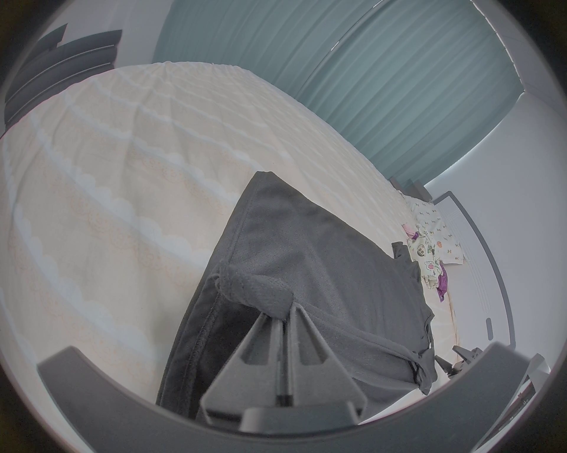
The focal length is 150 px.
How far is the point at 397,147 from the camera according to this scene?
1184mm

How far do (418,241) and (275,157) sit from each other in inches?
24.47

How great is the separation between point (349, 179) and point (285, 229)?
37.0 centimetres

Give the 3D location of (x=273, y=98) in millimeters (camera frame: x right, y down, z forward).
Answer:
(-37, -564, 552)

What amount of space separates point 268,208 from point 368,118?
151.1 cm

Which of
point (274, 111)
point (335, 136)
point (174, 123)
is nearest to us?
point (174, 123)

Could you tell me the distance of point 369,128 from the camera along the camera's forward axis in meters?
1.138

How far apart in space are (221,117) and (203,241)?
25.6 centimetres

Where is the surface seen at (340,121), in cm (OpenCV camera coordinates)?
(51.8, -94.5, 115.5)

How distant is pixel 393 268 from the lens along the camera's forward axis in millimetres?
300

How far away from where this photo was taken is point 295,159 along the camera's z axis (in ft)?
0.971

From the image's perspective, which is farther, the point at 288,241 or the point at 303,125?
the point at 303,125

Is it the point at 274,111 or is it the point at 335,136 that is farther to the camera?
the point at 335,136

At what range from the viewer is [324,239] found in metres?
0.212

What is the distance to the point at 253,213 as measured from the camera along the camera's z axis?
162mm

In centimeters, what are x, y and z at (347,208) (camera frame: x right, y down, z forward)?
(14.2, -3.9, 31.8)

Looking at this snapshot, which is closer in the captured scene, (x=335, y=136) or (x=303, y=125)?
(x=303, y=125)

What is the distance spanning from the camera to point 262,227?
162mm

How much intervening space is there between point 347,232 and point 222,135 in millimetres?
263

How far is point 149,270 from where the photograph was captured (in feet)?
0.293

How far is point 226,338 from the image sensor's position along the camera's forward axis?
0.306 ft

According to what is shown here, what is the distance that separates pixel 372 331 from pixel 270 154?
0.322m

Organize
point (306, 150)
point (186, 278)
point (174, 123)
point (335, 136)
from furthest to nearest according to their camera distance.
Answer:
point (335, 136), point (306, 150), point (174, 123), point (186, 278)
